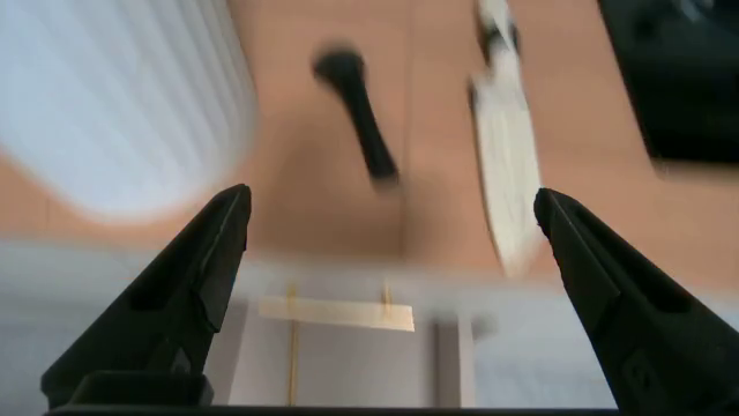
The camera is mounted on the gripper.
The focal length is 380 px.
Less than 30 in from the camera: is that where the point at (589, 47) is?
yes
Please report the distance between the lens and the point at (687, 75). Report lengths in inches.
around 14 in
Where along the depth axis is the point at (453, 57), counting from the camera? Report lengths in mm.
around 357 mm
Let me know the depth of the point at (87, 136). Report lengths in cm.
around 17 cm
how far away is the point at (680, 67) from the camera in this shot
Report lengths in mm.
around 361 mm
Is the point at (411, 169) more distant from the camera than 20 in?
no
